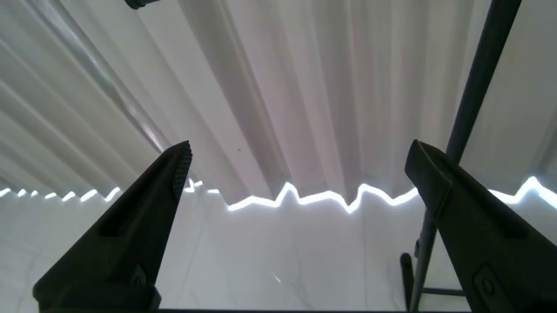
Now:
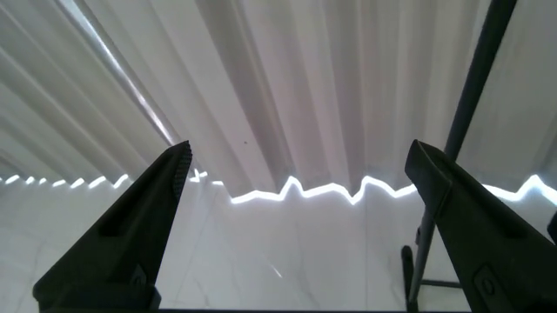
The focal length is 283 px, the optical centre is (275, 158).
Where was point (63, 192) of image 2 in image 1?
[56, 205]
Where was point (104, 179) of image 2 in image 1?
[95, 192]
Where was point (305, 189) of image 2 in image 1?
[301, 196]
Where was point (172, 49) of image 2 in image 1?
[161, 59]
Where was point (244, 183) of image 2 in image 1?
[240, 189]
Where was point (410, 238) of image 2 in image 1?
[409, 248]
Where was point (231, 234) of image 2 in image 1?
[228, 244]
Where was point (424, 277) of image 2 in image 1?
[425, 286]
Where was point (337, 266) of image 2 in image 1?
[335, 275]
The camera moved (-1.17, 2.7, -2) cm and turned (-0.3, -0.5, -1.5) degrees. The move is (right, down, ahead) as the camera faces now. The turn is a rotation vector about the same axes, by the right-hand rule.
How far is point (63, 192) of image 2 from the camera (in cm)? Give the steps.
In image 1: (56, 205)
Lens distortion: small
Without the rotation = (56, 205) rotated by (0.3, 0.5, 1.5) degrees = (59, 197)
Disparity in y = 197 - 192 = 5 px, too small to triangulate
Depth ≈ 172.5 cm
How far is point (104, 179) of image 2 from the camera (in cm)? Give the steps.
In image 1: (95, 192)
Lens distortion: small
Without the rotation = (95, 192) rotated by (0.3, 0.5, 1.5) degrees = (98, 186)
Disparity in y = 186 - 179 = 7 px, too small to triangulate
Depth ≈ 170.0 cm
